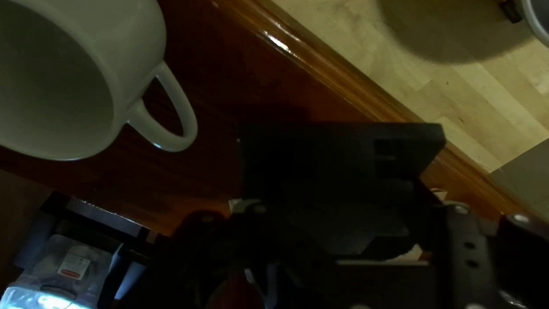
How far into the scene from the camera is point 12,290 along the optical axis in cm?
124.2

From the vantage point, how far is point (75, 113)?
0.166 metres

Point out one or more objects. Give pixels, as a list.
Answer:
- broad black block (341, 150)

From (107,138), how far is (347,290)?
0.435ft

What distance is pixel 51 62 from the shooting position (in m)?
0.167

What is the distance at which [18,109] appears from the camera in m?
0.161

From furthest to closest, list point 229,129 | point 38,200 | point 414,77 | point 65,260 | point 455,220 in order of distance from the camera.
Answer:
point 38,200
point 65,260
point 414,77
point 229,129
point 455,220

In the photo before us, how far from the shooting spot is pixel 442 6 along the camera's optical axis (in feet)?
1.142

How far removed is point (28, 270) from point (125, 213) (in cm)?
134.7

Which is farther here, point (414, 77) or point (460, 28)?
point (414, 77)

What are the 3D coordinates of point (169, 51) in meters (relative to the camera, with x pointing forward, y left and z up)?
(0.227, 0.072, 0.071)

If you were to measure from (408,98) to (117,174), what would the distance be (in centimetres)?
35.1

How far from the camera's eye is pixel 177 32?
21.9 cm

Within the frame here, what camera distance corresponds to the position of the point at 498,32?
36.1 centimetres

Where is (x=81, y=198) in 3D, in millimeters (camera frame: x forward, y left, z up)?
(330, 193, -44)

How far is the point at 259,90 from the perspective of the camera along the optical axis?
245 millimetres

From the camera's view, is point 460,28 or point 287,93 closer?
point 287,93

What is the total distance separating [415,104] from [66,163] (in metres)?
0.402
